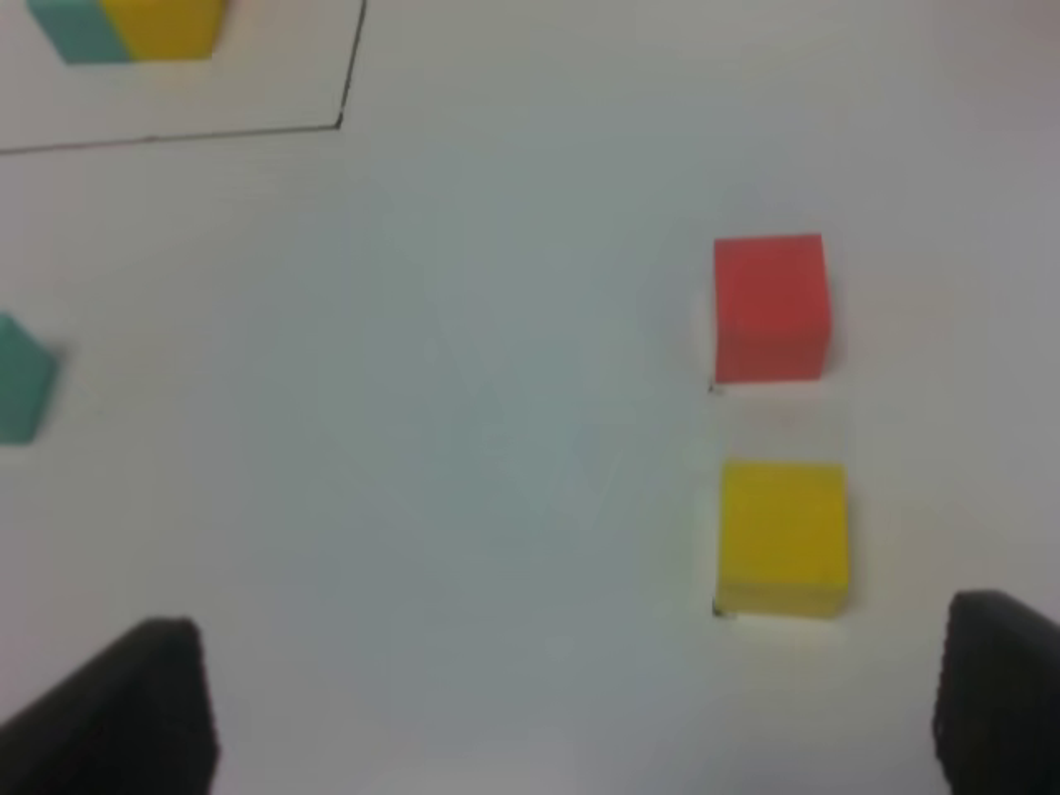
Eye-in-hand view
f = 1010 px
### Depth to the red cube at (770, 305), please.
14.4 inches

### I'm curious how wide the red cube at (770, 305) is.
1.6 inches

